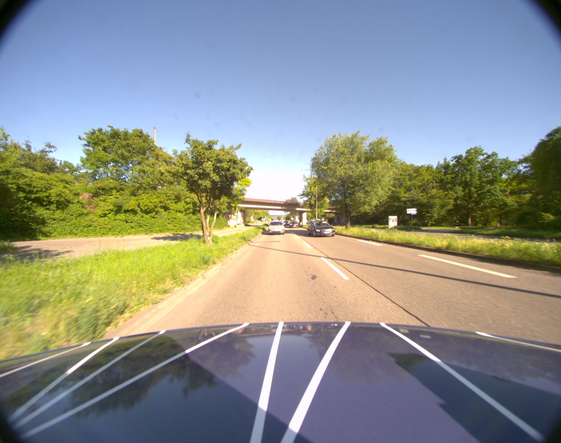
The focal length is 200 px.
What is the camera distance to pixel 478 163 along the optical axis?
114ft

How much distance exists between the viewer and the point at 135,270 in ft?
18.6

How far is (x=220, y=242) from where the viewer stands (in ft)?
40.5

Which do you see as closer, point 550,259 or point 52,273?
point 52,273

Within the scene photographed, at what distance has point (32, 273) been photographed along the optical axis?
16.7 feet

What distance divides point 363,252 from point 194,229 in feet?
62.1

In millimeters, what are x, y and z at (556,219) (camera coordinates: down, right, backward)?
(-403, 28147, -20127)

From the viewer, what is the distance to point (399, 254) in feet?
29.4

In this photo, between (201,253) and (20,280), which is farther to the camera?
(201,253)

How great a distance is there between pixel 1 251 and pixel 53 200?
737 cm

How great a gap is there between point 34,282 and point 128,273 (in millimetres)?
1886

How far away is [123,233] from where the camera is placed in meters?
17.1

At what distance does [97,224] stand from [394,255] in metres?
21.3

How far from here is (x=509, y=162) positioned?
108ft

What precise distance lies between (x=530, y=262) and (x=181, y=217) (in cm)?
2329

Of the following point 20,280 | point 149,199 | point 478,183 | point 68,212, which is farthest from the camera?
point 478,183

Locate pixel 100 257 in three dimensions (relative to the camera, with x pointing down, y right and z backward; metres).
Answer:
(1.16, -6.14, -6.68)

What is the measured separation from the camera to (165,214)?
19856 mm

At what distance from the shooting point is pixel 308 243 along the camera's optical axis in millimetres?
13882

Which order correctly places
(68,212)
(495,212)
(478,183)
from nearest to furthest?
(68,212), (478,183), (495,212)

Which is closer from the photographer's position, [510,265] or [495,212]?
[510,265]

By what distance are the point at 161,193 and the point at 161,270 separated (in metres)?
17.0

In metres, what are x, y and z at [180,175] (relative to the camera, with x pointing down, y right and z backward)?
(-2.35, -4.99, -9.72)
